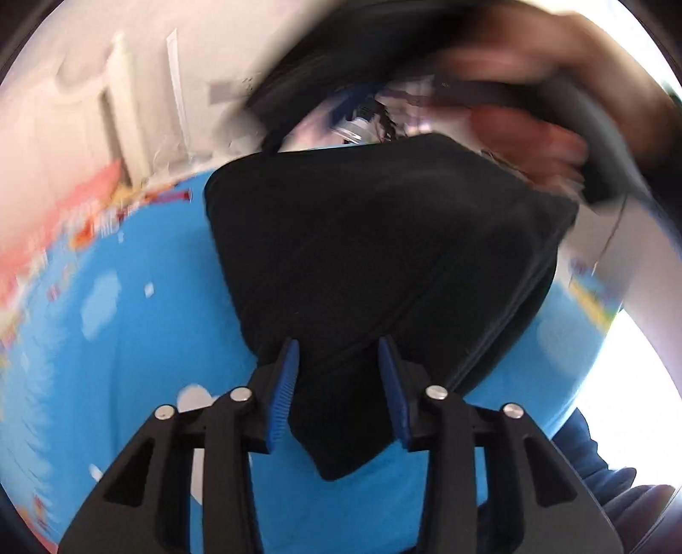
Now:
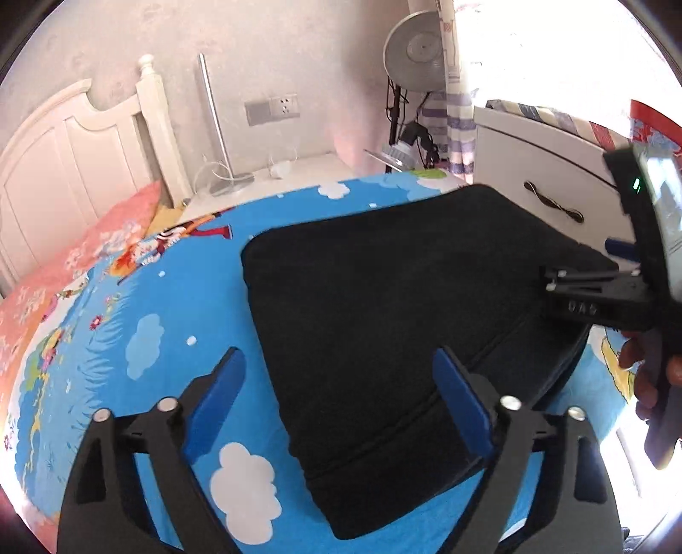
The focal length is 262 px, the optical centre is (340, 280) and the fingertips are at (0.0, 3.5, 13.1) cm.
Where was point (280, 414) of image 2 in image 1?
[242, 333]
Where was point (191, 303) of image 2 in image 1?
[151, 256]
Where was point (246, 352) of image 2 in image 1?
[206, 287]
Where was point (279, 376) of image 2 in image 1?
[240, 291]
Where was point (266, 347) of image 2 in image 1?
[227, 265]
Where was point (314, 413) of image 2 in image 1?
[280, 322]
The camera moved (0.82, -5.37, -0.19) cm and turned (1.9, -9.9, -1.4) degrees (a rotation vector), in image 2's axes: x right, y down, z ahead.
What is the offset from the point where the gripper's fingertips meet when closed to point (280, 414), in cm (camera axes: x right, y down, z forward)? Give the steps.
In image 1: (242, 333)
Lens distortion: too large to triangulate
Estimated depth: about 16.6 cm
Right of the camera: about -4.3 cm
Down from the camera: about 9.5 cm
Offset = (right, down, depth) - fingertips = (-4.3, 9.5, 16.6) - (0.0, 3.5, 13.1) = (-4.3, 6.0, 3.5) cm
Between the fingers? no
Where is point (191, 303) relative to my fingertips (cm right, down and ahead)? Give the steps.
In image 1: (151, 256)
Lens distortion: too large to triangulate
Estimated depth: about 29.3 cm
Right of the camera: about -18.9 cm
Down from the camera: about 2.9 cm
Offset = (right, down, depth) - fingertips = (-18.9, 2.9, 29.3) - (0.0, 3.5, 13.1) = (-18.9, -0.6, 16.2) cm
Between the fingers? no
